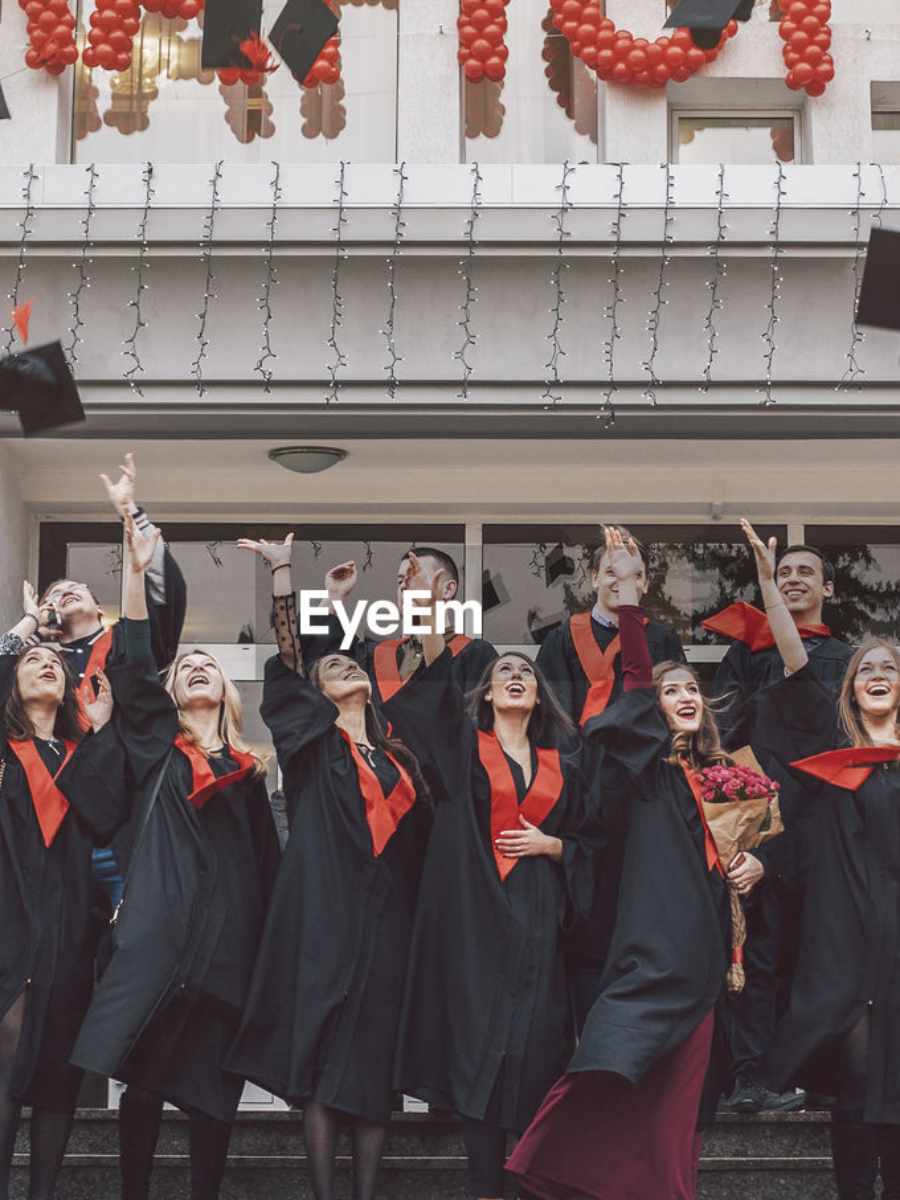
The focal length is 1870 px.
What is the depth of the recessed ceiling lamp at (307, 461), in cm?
816.4
